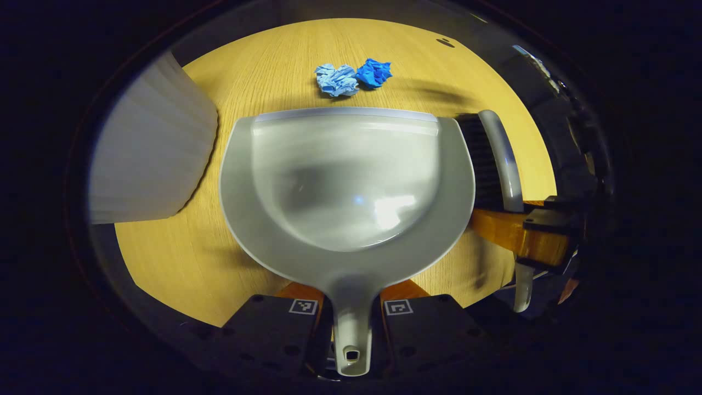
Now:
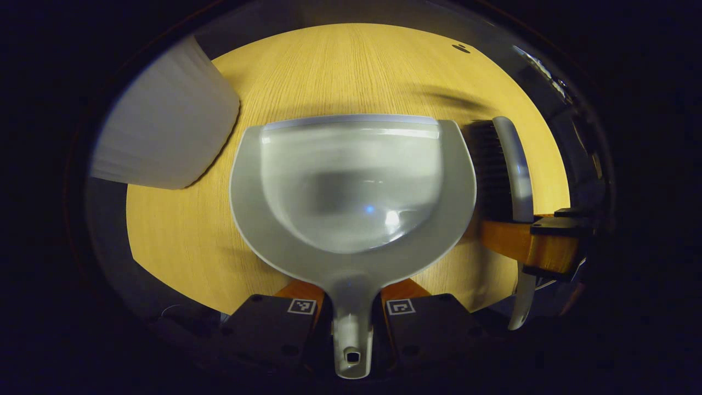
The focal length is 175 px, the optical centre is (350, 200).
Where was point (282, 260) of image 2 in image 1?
moved
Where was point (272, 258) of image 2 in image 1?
moved
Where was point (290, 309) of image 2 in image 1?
on the gripper
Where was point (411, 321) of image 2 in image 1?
on the gripper
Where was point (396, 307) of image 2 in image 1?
on the gripper
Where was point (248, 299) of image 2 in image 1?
on the gripper
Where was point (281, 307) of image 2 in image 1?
on the gripper
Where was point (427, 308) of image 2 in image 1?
on the gripper
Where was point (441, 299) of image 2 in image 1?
on the gripper
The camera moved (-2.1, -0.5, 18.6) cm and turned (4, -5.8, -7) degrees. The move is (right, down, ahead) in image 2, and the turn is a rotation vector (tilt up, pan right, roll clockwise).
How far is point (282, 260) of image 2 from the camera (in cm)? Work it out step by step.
In image 1: it moved, so can't triangulate
Depth by eye ≈ 10.5 cm
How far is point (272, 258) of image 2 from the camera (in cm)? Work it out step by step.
In image 1: it moved, so can't triangulate
Depth by eye ≈ 10.3 cm
